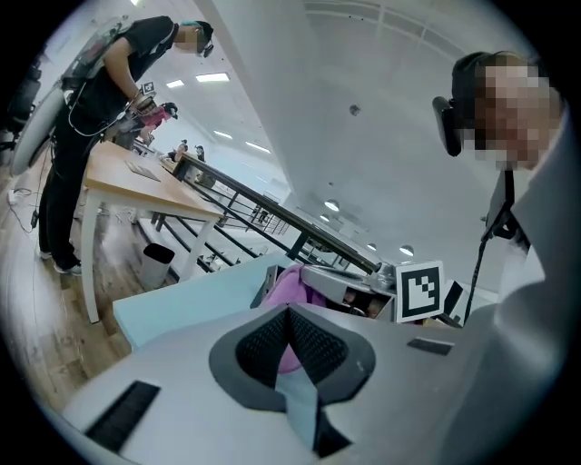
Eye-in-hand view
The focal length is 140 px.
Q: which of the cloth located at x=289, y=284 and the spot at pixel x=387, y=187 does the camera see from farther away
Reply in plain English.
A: Between the cloth located at x=289, y=284 and the spot at pixel x=387, y=187, the object deeper in the scene is the spot at pixel x=387, y=187.
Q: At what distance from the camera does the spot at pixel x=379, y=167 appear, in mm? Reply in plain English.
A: The spot at pixel x=379, y=167 sits 2900 mm from the camera.
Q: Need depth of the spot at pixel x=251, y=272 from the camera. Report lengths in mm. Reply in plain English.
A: The spot at pixel x=251, y=272 lies at roughly 405 mm from the camera.
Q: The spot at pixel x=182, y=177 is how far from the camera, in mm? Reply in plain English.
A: Measured from the camera, the spot at pixel x=182, y=177 is 1182 mm away.
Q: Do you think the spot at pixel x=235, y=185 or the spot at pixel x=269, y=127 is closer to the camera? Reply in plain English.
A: Comparing how far the spot at pixel x=235, y=185 and the spot at pixel x=269, y=127 are from the camera, the nearer is the spot at pixel x=235, y=185.
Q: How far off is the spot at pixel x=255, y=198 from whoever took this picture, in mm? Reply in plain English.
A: The estimated depth of the spot at pixel x=255, y=198 from the camera is 1003 mm.
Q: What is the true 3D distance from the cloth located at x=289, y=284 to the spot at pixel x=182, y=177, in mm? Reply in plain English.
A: The Euclidean distance from the cloth located at x=289, y=284 to the spot at pixel x=182, y=177 measures 1653 mm.
